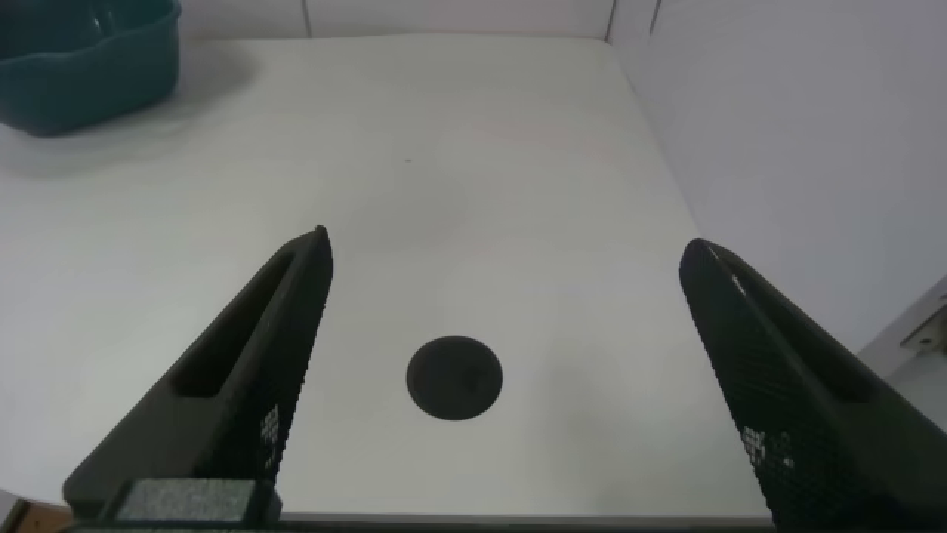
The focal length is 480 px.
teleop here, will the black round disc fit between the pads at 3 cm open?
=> no
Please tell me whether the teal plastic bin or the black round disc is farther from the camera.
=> the teal plastic bin
